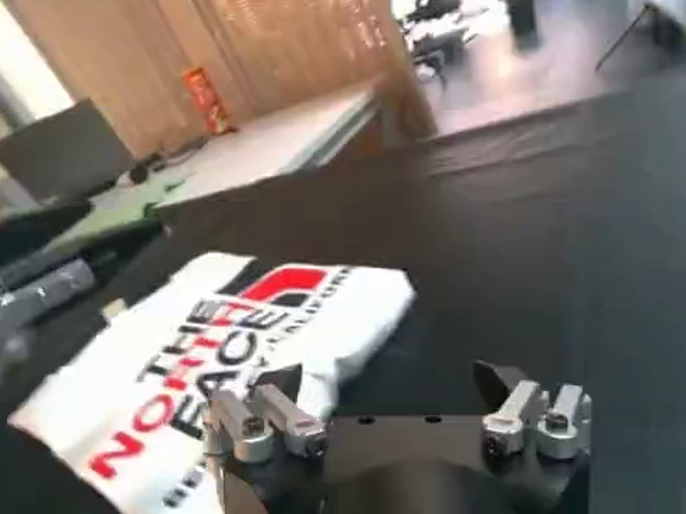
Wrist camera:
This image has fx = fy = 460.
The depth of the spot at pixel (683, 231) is 27.0 cm.
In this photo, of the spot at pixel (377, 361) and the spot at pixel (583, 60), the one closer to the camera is the spot at pixel (377, 361).
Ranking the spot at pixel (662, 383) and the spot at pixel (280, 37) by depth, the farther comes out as the spot at pixel (280, 37).
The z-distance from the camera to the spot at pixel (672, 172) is 32.3 cm.
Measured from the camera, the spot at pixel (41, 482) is 35.0 cm away.
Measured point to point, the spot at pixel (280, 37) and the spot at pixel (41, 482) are 132.4 cm apart.
